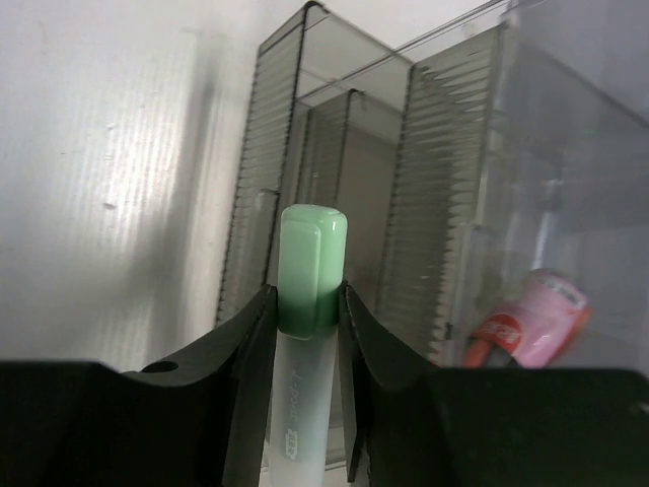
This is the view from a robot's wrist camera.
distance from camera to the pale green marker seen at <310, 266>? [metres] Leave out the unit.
0.131
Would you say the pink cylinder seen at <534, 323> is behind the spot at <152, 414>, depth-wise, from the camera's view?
Yes
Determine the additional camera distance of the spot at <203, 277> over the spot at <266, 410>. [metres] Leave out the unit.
0.148
